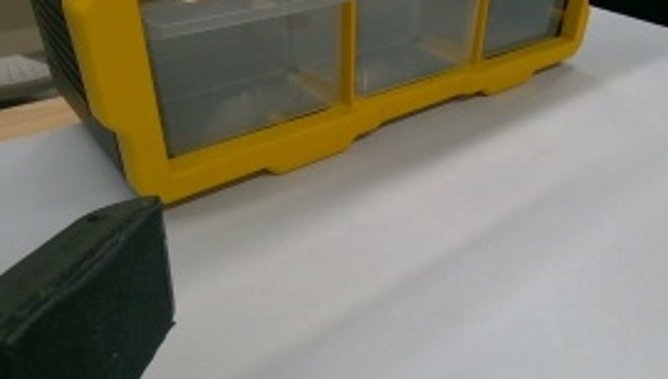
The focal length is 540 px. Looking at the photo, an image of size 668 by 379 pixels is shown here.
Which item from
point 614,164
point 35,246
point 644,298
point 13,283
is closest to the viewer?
point 13,283

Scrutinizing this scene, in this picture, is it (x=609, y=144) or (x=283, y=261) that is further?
(x=609, y=144)

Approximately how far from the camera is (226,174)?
0.29 m

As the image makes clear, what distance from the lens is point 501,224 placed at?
279 mm

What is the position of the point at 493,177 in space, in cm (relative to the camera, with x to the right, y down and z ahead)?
(9.6, -0.7, 31.6)

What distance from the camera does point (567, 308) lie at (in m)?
0.23

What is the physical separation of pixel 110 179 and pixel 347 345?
0.17 metres

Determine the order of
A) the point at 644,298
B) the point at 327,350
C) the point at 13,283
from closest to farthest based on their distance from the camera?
the point at 13,283 → the point at 327,350 → the point at 644,298

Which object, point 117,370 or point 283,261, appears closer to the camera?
point 117,370

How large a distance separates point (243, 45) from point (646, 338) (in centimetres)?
23.1

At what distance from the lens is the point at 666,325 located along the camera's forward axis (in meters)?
0.22

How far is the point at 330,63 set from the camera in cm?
31.7

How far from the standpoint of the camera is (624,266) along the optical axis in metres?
0.25

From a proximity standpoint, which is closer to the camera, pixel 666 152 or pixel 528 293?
pixel 528 293

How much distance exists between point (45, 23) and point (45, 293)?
27.7cm

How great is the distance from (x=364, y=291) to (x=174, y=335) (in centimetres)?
8.0

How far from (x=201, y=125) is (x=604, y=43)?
0.43 meters

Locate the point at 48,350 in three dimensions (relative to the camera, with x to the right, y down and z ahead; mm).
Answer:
(-33, 18, 64)

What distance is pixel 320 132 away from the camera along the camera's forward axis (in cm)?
31.9

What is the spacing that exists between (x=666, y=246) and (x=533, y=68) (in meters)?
0.21

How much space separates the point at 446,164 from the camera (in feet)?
1.07

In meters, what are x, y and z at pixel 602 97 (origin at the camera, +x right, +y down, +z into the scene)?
(0.215, -0.073, 0.412)

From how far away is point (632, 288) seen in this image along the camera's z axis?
23.8cm
